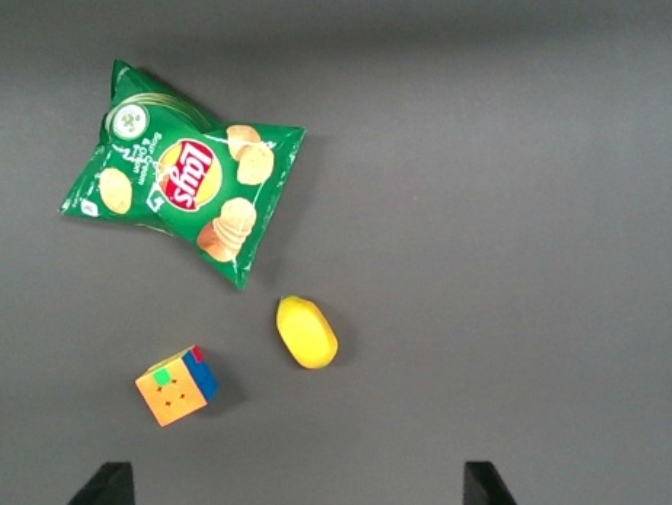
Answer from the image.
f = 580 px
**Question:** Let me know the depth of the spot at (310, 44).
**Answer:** I'd say 56 centimetres.

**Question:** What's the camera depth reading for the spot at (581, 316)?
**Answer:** Maybe 60 centimetres.

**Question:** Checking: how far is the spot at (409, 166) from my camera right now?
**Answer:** Depth: 58 centimetres.

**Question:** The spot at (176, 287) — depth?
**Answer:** Roughly 59 centimetres from the viewpoint.

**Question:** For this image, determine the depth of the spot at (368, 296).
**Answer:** I'd say 59 centimetres.

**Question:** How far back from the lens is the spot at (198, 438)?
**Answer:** Roughly 61 centimetres.

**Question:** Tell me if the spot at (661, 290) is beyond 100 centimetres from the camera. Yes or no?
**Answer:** No

